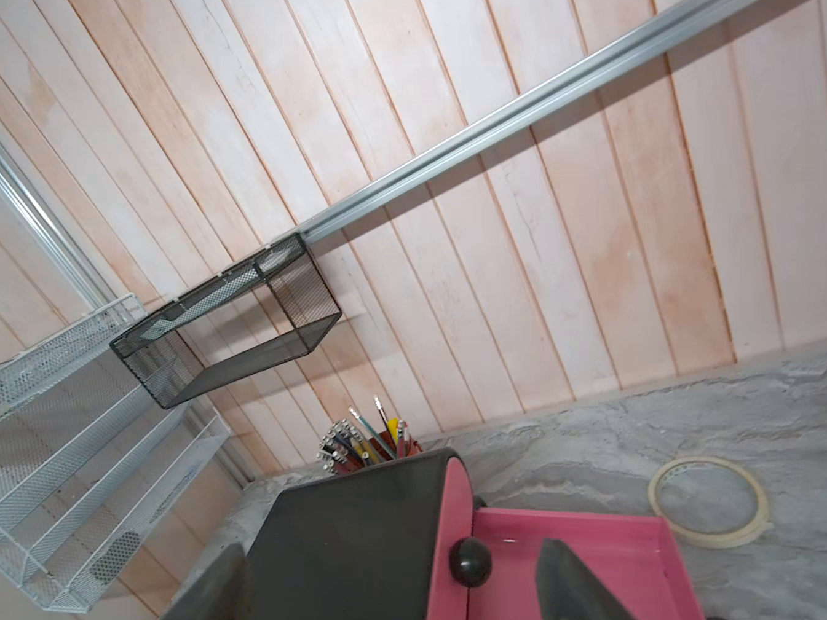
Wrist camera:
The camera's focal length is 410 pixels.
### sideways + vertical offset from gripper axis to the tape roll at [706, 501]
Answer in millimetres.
301 mm to the right and 232 mm down

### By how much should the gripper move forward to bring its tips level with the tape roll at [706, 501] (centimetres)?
23.2 cm

